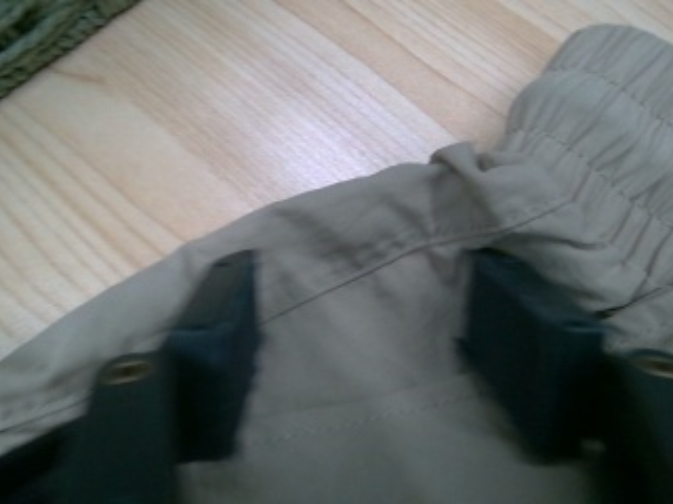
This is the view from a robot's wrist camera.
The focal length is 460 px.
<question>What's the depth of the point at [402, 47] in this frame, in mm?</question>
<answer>137 mm</answer>
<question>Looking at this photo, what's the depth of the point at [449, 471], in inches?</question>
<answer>3.3 in</answer>
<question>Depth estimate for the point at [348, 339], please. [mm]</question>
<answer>90 mm</answer>
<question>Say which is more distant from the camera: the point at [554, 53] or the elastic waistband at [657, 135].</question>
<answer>the point at [554, 53]</answer>
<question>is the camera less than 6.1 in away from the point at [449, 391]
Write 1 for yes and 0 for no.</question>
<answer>1</answer>
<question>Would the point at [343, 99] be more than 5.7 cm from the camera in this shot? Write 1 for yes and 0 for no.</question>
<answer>1</answer>
